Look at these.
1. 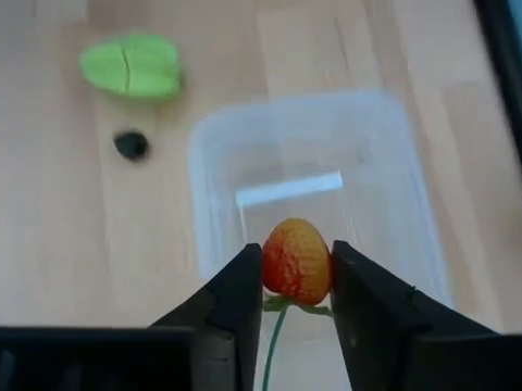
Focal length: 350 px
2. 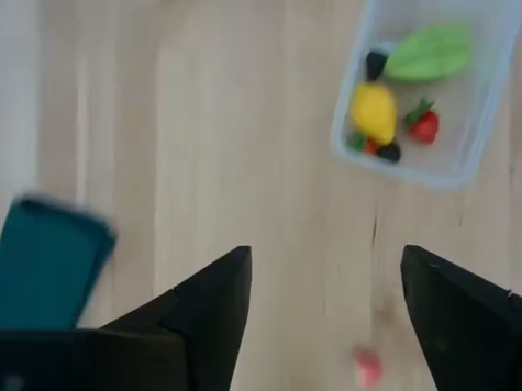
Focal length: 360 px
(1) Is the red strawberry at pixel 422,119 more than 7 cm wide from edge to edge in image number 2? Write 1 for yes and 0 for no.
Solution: 0
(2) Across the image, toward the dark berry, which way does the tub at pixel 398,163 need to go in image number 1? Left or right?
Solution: left
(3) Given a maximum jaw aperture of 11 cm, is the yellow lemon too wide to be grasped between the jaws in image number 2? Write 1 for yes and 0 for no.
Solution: 0
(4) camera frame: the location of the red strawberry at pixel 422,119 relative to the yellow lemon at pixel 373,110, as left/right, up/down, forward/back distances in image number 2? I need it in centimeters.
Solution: 5.5 to the right; 0.3 down; 2.3 forward
